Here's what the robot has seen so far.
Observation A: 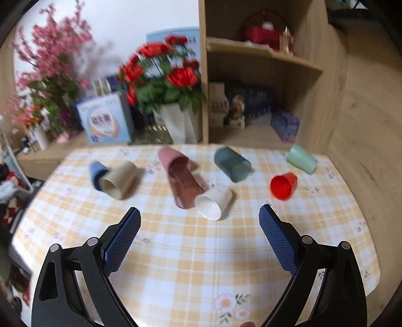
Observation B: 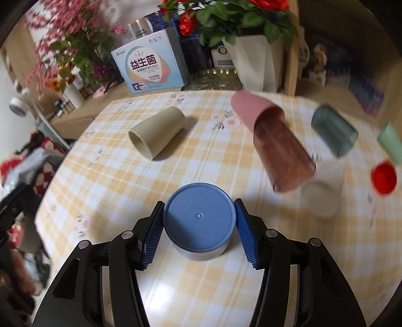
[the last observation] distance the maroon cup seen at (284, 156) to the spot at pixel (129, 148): 0.314 meters
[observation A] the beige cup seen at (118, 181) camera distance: 0.352 meters
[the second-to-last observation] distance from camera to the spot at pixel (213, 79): 0.674 meters
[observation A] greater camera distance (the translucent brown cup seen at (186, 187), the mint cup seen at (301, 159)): the mint cup
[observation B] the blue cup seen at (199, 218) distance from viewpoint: 0.105 meters
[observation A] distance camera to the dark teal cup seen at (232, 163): 0.390 meters
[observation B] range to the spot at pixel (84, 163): 0.355 meters
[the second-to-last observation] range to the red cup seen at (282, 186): 0.368 meters
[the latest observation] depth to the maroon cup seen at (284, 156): 0.172 meters
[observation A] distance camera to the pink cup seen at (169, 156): 0.410 meters
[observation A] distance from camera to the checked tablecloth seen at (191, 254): 0.269 meters
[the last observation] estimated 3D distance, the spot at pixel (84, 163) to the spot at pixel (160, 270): 0.360 meters
